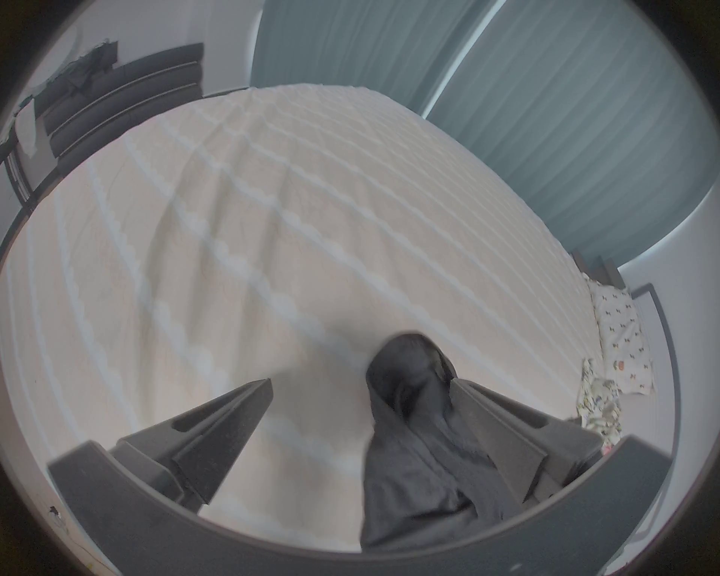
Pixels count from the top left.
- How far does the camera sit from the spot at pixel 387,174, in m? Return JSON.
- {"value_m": 0.302}
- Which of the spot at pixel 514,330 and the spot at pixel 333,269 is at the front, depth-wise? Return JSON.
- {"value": "spot at pixel 333,269"}
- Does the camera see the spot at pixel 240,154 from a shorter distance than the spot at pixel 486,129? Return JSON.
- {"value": true}
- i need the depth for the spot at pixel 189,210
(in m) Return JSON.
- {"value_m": 0.150}
